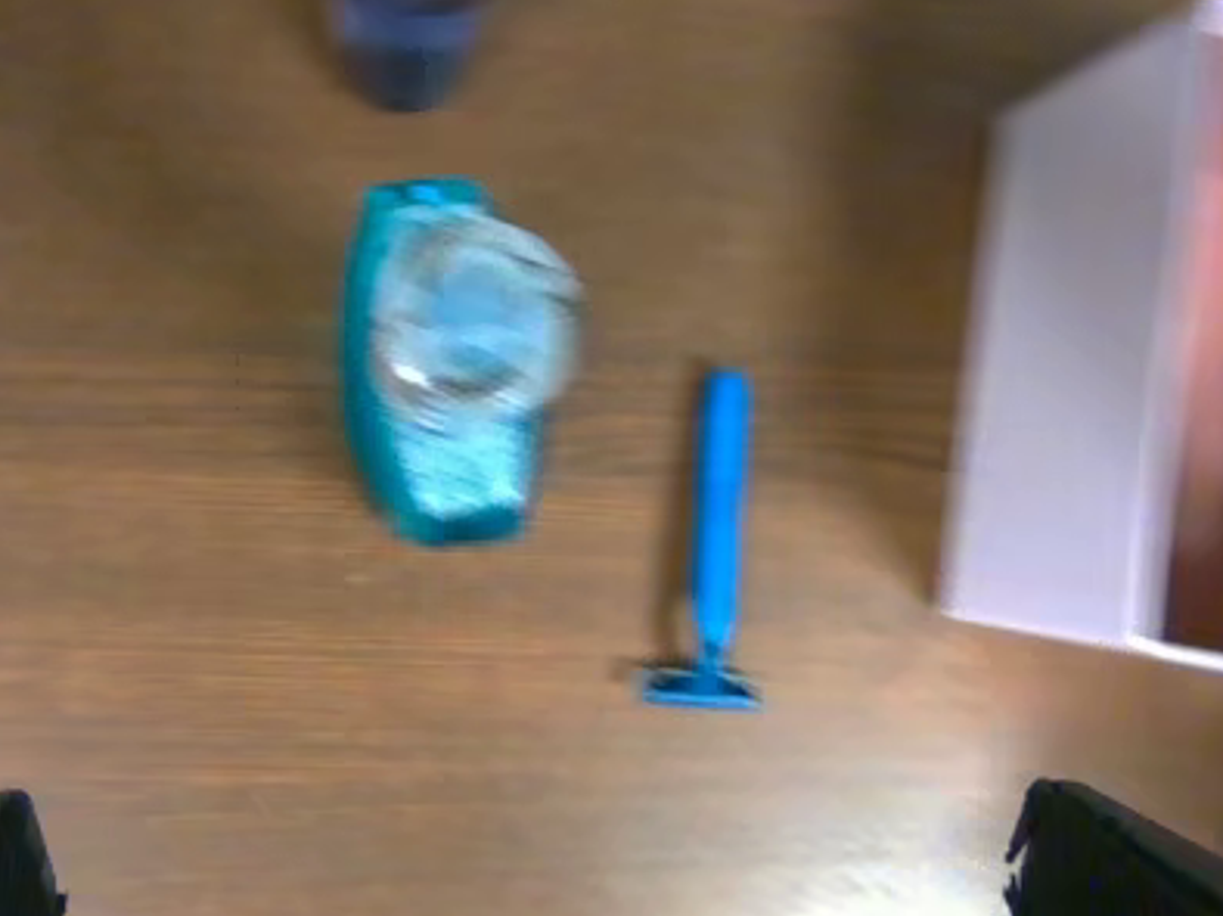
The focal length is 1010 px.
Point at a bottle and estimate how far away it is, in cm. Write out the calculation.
Pixel: (395, 38)
Edge pixels: (336, 18), (479, 18)
Size in pixels = 479 - 336 = 143 px
Actual size ~ 4.0 cm
Distance from the camera = focal length * actual size / size in pixels = 1010 * 4.0 / 143 = 28.3 cm
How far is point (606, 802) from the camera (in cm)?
33.8
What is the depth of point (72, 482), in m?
0.307
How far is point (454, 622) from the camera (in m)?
0.330
